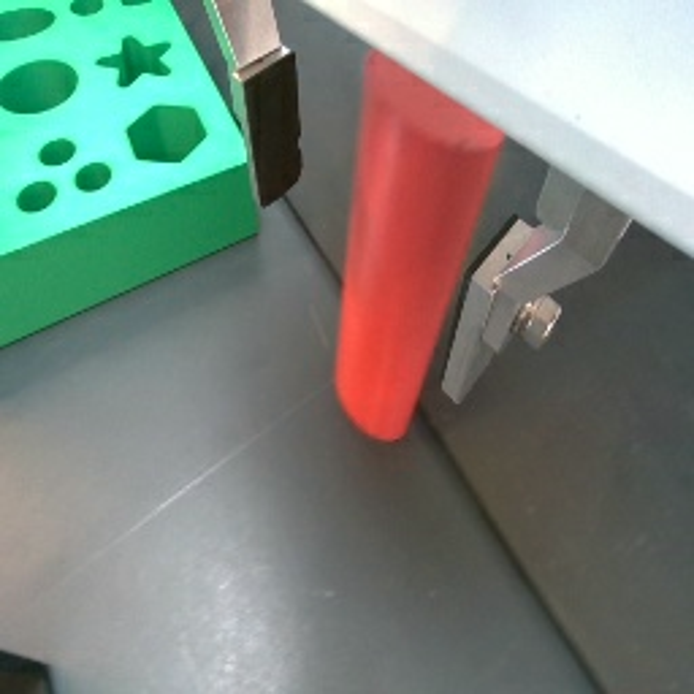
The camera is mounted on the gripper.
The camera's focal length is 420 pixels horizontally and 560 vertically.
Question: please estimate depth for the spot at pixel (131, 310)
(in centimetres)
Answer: Roughly 27.6 cm.

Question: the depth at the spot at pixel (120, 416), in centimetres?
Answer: Its depth is about 24.4 cm.

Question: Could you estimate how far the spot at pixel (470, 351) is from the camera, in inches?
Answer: It's roughly 5.3 in from the lens.

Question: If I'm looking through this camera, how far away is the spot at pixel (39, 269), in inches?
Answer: Maybe 9.5 in.

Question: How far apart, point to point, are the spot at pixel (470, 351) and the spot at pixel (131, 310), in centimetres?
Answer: I get 22.9 cm.

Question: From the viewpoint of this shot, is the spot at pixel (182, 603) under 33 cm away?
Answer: Yes

